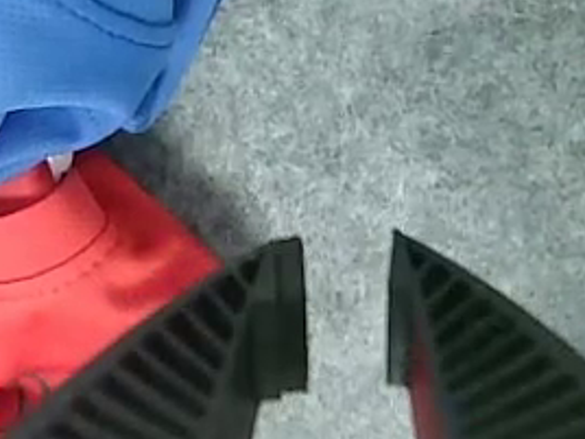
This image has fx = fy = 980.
Query: depth from camera for pixel (413, 182)
1: 14 cm
2: 24 cm
3: 8 cm
4: 43 cm
Result: 2
Query: Find the real distance, not the image one, between pixel (413, 182) and pixel (57, 433).
1: 16 cm
2: 29 cm
Result: 1
Query: How far off is pixel (44, 260) from pixel (276, 125)?
1: 18 cm
2: 6 cm
3: 11 cm
4: 30 cm
Result: 2
